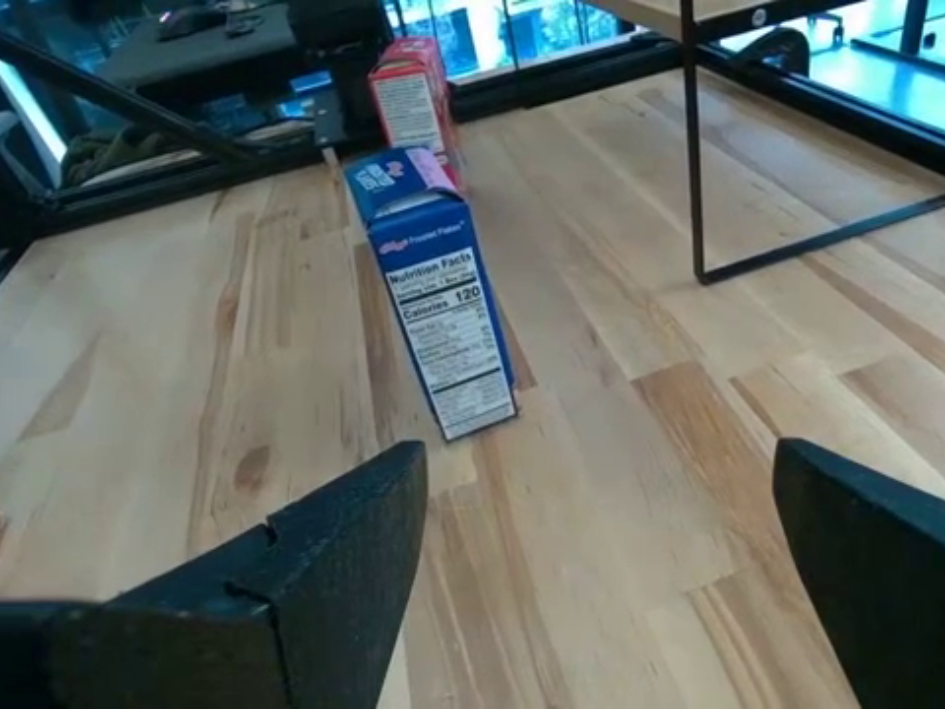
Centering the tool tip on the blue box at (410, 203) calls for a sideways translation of 2.5 in to the left.
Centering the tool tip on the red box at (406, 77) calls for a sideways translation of 4.3 in to the left.
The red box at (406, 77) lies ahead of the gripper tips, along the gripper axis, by 14.8 in.
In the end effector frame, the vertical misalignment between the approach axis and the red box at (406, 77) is 3.1 in up.
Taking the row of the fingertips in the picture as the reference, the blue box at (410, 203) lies above it.
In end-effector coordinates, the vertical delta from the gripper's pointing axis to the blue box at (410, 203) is 0.9 in up.
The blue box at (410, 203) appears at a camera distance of 9.8 in.
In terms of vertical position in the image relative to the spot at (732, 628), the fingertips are further up.
